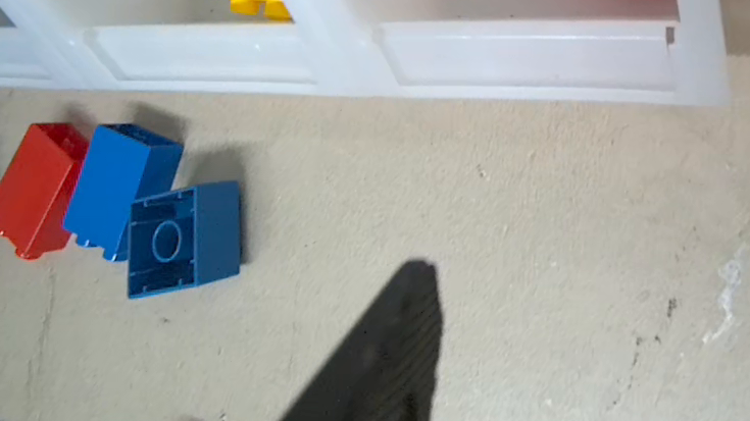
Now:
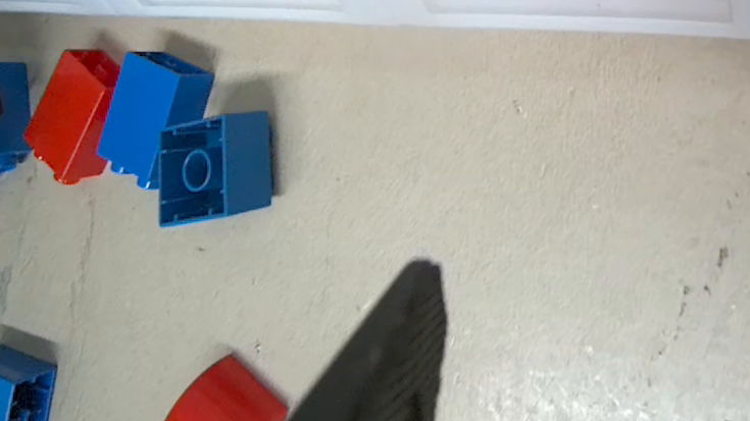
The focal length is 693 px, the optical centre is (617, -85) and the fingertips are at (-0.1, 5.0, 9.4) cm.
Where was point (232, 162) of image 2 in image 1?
[203, 232]
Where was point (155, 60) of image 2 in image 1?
[125, 132]
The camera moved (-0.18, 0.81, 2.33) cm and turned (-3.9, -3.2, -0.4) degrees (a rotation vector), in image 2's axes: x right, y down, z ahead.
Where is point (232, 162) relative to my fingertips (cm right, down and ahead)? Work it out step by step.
In image 1: (203, 232)
Lens distortion: small
Without the rotation = (203, 232) rotated by (3.9, 3.2, 0.4) degrees = (262, 165)
Shift in x = 262 - 232 = 30 px
Pixels from centre = 262 - 617 = -355 px
Depth = (focal length * move right - pixels from centre * move ahead) / shift = (693 * (-0.18) - (-355) * 2.33) / 30 = (-124.74 - (-827.15)) / 30 = 702.41 / 30 = 23.4 cm
Right of the camera ~ -13.0 cm
Down from the camera ~ 7.8 cm
From the fingertips = (right, down, depth) - fingertips = (-13.0, 7.8, 23.4) - (-0.1, 5.0, 9.4) = (-12.9, 2.8, 14.0) cm
Would closing now pinch that exact spot? no
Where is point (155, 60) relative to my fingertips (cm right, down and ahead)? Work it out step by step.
In image 1: (125, 132)
Lens distortion: small
Without the rotation = (125, 132) rotated by (3.9, 3.2, 0.4) degrees = (188, 71)
Shift in x = 188 - 155 = 33 px
Pixels from centre = 188 - 617 = -429 px
Depth = (focal length * move right - pixels from centre * move ahead) / shift = (693 * (-0.18) - (-429) * 2.33) / 33 = (-124.74 - (-999.57)) / 33 = 874.83 / 33 = 26.5 cm
Right of the camera ~ -17.7 cm
Down from the camera ~ 5.2 cm
From the fingertips = (right, down, depth) - fingertips = (-17.7, 5.2, 26.5) - (-0.1, 5.0, 9.4) = (-17.6, 0.2, 17.1) cm
Would closing now pinch that exact spot? no
